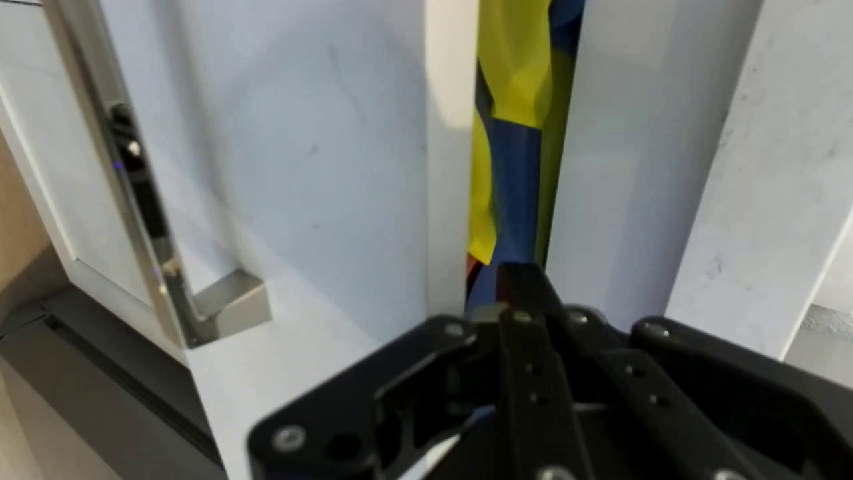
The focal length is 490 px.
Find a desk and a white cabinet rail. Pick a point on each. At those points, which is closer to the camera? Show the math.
Desk: at (746, 167), depth ≈ 16.0 cm
White cabinet rail: at (626, 167), depth ≈ 19.1 cm
Comparison: 16.0 < 19.1
Answer: desk
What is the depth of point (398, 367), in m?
0.10
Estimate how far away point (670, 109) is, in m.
0.17
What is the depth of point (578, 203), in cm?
21.0
